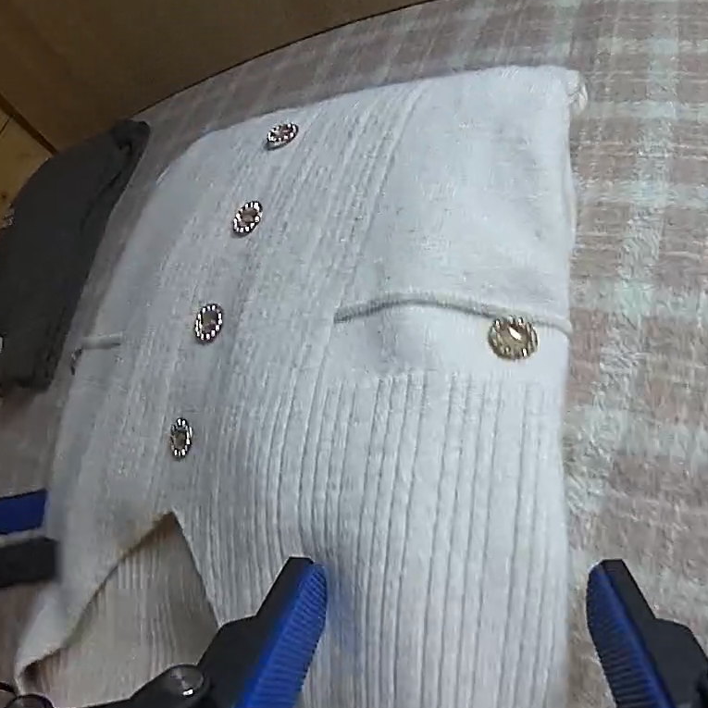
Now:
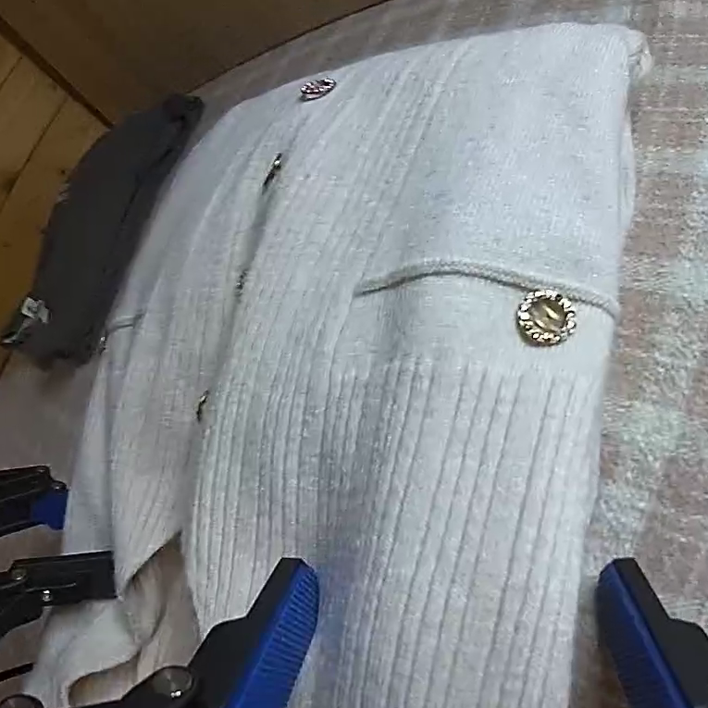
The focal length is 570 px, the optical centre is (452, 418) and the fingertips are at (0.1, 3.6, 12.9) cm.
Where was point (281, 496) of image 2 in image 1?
[278, 500]
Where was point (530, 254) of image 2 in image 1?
[495, 285]
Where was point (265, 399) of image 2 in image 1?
[255, 415]
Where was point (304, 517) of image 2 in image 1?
[303, 525]
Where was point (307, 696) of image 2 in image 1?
[327, 684]
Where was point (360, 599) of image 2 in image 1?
[377, 584]
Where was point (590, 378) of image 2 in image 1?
[555, 386]
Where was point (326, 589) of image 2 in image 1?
[333, 582]
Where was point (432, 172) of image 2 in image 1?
[400, 211]
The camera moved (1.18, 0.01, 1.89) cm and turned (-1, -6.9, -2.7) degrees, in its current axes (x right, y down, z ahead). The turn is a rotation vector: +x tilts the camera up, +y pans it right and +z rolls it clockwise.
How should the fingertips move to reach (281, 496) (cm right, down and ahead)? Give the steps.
Same point in image 1: (278, 500)
Lens distortion: small
With the camera's turn undone = (278, 500) rotated by (1, 6.9, 2.7) degrees = (348, 481)
Parallax in x = 348 - 281 = 67 px
Pixels from centre = 348 - 452 = -104 px
Depth = (focal length × move right - pixels from centre × move ahead) / parallax = (570 × 1.18 - (-104) × 1.89) / 67 = (672.6 - (-196.56)) / 67 = 869.16 / 67 = 13.0 cm
Right of the camera = (x - centre x) × depth / focal length = (281 - 452) × 13.0 / 570 = -3.9 cm
Down from the camera = (y - centre y) × depth / focal length = (496 - 418) × 13.0 / 570 = 1.8 cm
Offset = (right, down, depth) - fingertips = (-3.9, 1.8, 13.0) - (0.1, 3.6, 12.9) = (-4.0, -1.8, 0.1) cm
Would the fingertips close on that exact spot? maybe
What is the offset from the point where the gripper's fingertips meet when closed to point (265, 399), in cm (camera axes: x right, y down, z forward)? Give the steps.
Same point in image 1: (255, 415)
Lens distortion: small
With the camera's turn undone = (255, 415) rotated by (1, 6.9, 2.7) degrees = (330, 398)
Parallax in x = 330 - 265 = 65 px
Pixels from centre = 330 - 452 = -122 px
Depth = (focal length × move right - pixels from centre × move ahead) / parallax = (570 × 1.18 - (-122) × 1.89) / 65 = (672.6 - (-230.58)) / 65 = 903.18 / 65 = 13.9 cm
Right of the camera = (x - centre x) × depth / focal length = (265 - 452) × 13.9 / 570 = -4.6 cm
Down from the camera = (y - centre y) × depth / focal length = (399 - 418) × 13.9 / 570 = -0.5 cm
Offset = (right, down, depth) - fingertips = (-4.6, -0.5, 13.9) - (0.1, 3.6, 12.9) = (-4.7, -4.1, 1.0) cm
Would the fingertips close on that exact spot? no
